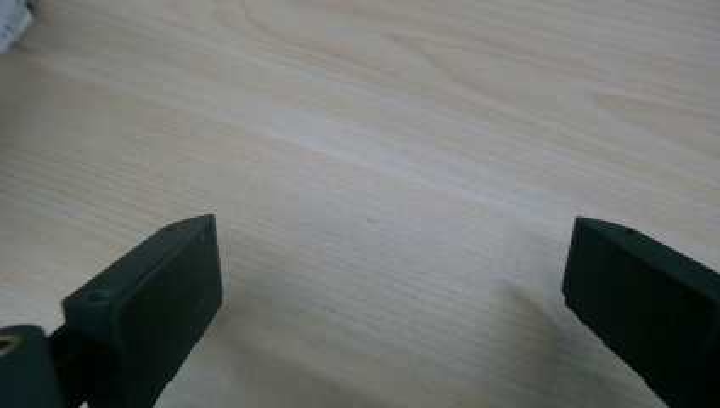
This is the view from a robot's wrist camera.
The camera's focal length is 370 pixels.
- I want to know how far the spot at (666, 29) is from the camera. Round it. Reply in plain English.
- Relative to the camera, the spot at (666, 29) sits at a depth of 7 inches.
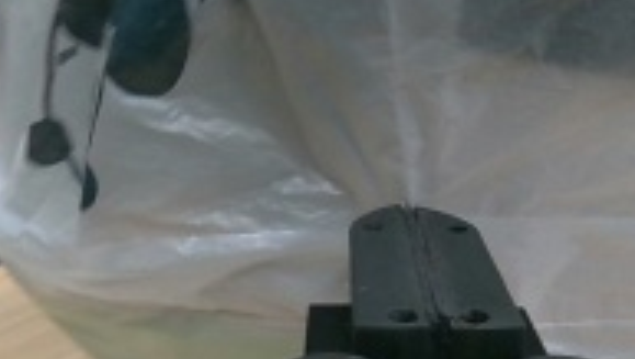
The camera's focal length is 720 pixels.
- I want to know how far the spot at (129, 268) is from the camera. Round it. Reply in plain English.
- Relative to the camera, the spot at (129, 268) sits at a depth of 5 inches.
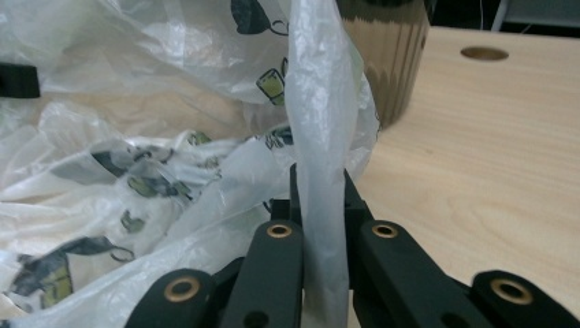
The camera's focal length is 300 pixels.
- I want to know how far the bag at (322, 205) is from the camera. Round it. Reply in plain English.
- Relative to the camera, the bag at (322, 205) sits at a depth of 3 inches.
